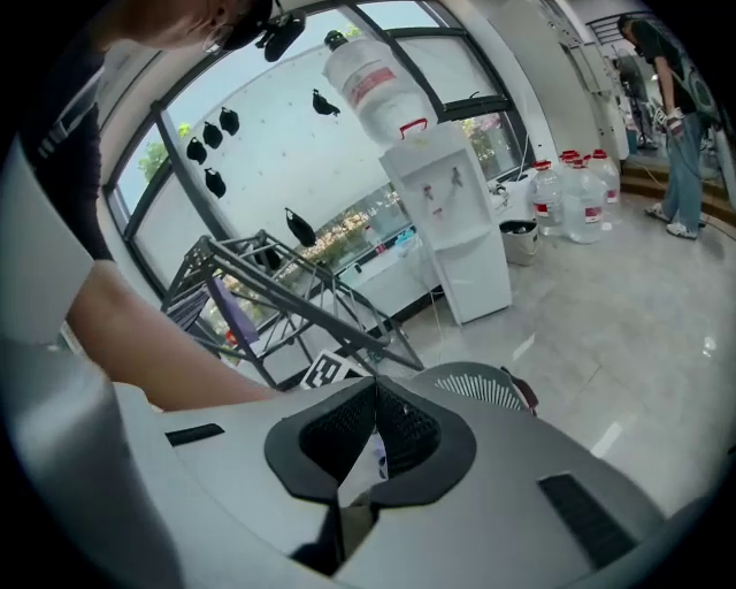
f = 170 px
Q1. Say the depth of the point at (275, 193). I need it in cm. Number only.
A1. 94.9

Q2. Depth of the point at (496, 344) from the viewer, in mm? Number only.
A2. 663

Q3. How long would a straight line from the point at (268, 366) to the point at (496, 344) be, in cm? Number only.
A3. 137.5

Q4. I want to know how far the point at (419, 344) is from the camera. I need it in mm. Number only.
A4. 900

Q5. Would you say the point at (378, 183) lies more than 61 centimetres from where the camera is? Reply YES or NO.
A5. YES.

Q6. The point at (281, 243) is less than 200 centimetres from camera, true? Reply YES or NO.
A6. YES.

